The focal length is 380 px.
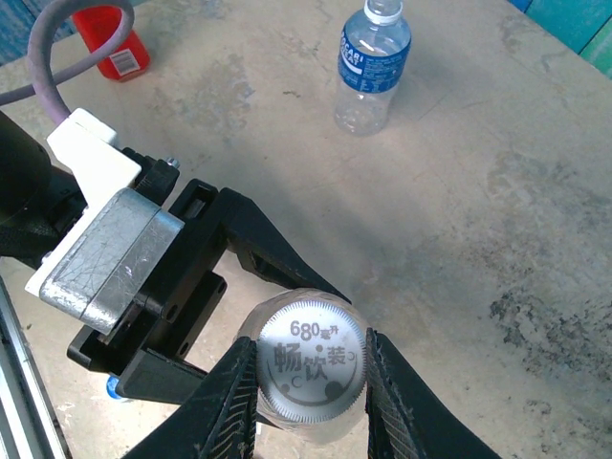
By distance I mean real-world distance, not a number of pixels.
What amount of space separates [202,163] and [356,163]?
6.80 inches

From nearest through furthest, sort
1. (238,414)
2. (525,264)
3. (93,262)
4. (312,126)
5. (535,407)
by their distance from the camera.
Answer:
(238,414) < (93,262) < (535,407) < (525,264) < (312,126)

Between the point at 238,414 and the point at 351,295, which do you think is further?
the point at 351,295

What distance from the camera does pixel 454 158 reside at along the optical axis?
420 millimetres

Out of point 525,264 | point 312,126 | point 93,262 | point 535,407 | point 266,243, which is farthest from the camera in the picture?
point 312,126

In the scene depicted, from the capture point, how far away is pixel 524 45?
19.02 inches

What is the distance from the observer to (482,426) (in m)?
0.319

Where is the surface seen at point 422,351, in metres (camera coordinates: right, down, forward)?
(0.107, 0.114, 0.343)

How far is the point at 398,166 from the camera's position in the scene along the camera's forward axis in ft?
1.367

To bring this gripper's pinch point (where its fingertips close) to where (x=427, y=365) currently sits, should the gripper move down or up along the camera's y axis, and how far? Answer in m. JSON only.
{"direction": "down", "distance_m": 0.093}

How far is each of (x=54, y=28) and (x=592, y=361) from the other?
0.454m

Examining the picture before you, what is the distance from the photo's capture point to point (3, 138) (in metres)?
0.157

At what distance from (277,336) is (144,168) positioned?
8.0 cm

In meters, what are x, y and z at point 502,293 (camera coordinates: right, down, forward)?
(0.191, 0.064, 0.362)

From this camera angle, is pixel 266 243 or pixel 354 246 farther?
pixel 354 246

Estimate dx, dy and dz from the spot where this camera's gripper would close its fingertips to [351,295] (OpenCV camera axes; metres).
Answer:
(0.042, 0.034, 0.268)

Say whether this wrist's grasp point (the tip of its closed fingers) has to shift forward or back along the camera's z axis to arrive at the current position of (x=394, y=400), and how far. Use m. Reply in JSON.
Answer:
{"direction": "back", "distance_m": 0.033}

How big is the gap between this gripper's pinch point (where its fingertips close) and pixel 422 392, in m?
0.037

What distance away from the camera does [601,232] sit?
38.4 cm

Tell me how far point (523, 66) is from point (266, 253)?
464 mm

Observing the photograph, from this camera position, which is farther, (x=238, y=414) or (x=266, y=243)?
(x=266, y=243)

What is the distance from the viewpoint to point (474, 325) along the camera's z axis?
351mm

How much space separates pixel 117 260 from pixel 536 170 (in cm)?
44.0

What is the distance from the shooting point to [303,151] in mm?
426

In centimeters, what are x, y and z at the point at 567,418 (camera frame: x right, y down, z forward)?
(22.6, 16.5, 32.0)

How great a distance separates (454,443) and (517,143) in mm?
454

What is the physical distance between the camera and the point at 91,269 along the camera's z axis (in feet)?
0.363
